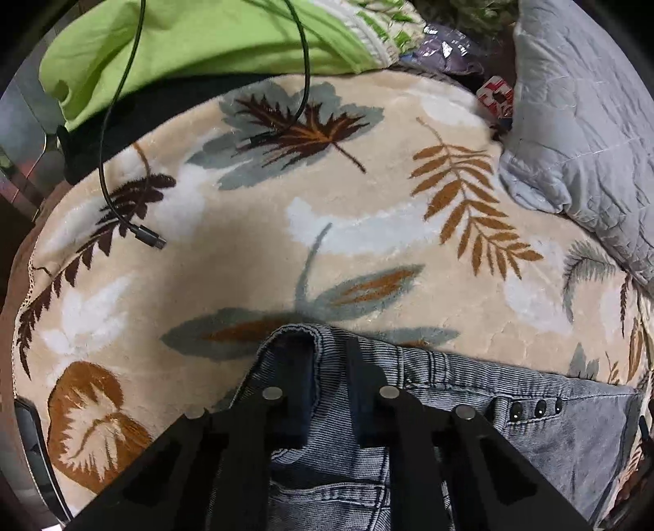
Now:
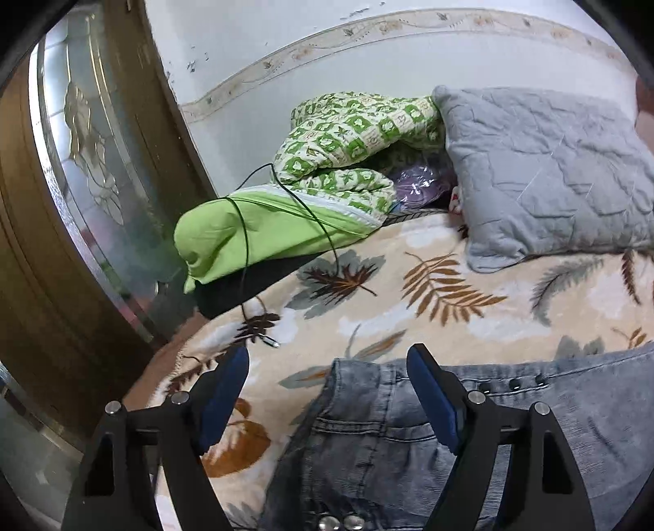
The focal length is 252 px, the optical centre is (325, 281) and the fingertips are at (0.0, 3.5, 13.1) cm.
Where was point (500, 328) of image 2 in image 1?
[535, 306]
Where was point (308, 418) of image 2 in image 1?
[220, 433]
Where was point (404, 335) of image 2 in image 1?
[418, 277]
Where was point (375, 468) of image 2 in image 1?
out of view
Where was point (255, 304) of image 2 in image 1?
[130, 160]
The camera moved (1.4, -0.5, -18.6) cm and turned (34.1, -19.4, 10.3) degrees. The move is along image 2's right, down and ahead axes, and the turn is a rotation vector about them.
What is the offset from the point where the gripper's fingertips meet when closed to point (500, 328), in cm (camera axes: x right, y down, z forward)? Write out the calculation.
In image 1: (535, 306)
Lens distortion: too large to triangulate
Depth by eye ≈ 24.9 cm
Right of the camera ≈ 21.4 cm
Down from the camera ≈ 5.8 cm
Offset = (right, down, depth) − fingertips = (21.4, 5.8, 24.9) − (0.0, 3.5, 13.1) = (21.4, 2.3, 11.8) cm
Would closing now pinch that exact spot? no
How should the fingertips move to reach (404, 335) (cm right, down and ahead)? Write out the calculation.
In image 1: (418, 277)
Lens distortion: small
Corrected for the turn = (418, 277) rotated by (-34.1, 19.4, -10.3) degrees = (583, 430)
Shift in x = 583 − 404 = 179 px
Pixels from centre = 583 − 325 = 258 px
Depth = (focal length × move right − pixels from centre × move ahead) ÷ shift = (252 × 1.4 − 258 × (-18.6)) ÷ 179 = (352.8 − (-4798.8)) ÷ 179 = 5151.6 ÷ 179 = 28.8 cm
Right of the camera ≈ 9.5 cm
Down from the camera ≈ 6.5 cm
Offset = (right, down, depth) − fingertips = (9.5, 6.5, 28.8) − (0.0, 3.5, 13.1) = (9.5, 3.0, 15.7) cm
Would closing now pinch that exact spot? no
